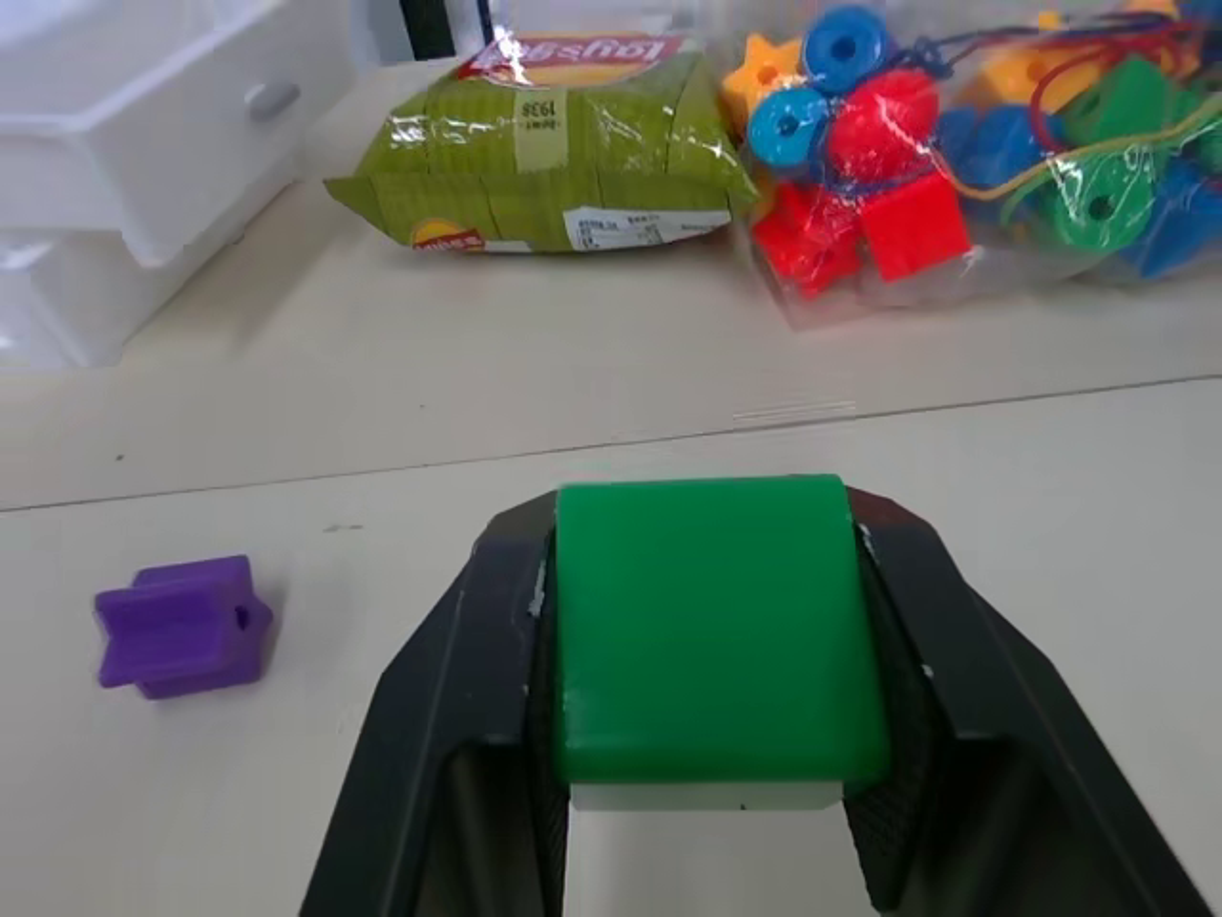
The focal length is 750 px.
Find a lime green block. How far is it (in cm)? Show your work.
Pixel: (718, 654)
Edge pixels: (558, 633), (867, 628)
Size in the image = sqrt((867 - 558)**2 + (633 - 628)**2) = 309 px
Real size ~ 2.9 cm
Distance = focal length * real size / size in the image = 750 * 2.9 / 309 = 7.0 cm
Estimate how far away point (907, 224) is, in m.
0.257
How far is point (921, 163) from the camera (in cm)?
25.0
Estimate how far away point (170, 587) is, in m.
0.182
